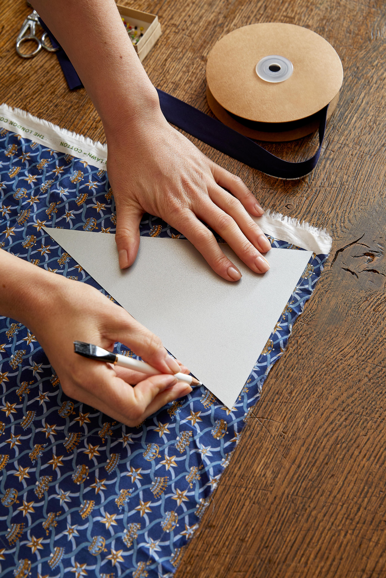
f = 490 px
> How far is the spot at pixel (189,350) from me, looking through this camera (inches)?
16.7
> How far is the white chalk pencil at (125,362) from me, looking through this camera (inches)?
15.3
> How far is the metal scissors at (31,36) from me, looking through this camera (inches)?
23.5
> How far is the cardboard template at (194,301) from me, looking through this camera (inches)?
17.5
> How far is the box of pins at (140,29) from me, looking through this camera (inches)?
23.1
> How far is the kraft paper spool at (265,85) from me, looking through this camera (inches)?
19.9
